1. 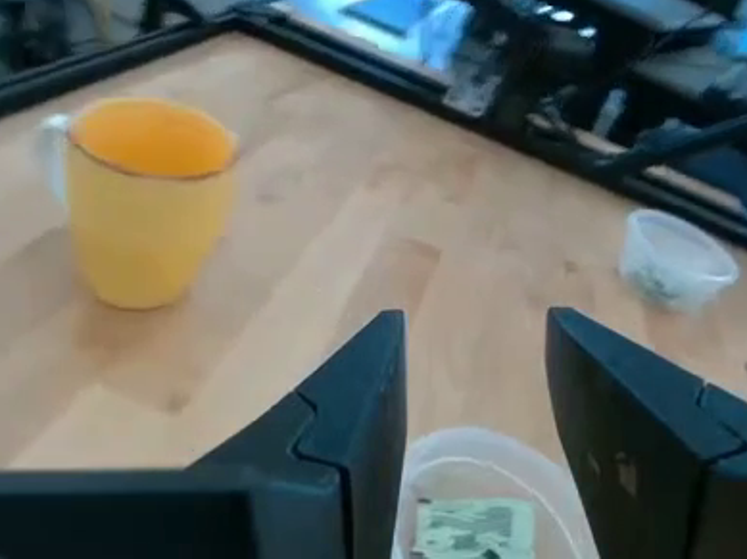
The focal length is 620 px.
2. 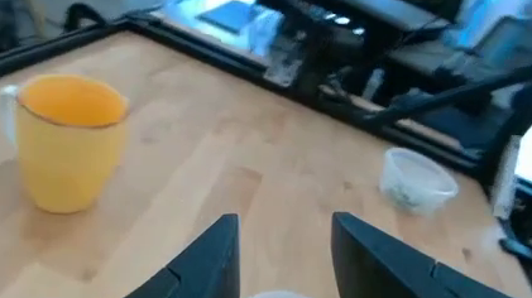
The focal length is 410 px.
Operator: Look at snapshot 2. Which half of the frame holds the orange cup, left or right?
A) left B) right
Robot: A
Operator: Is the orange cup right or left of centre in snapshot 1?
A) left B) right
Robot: A
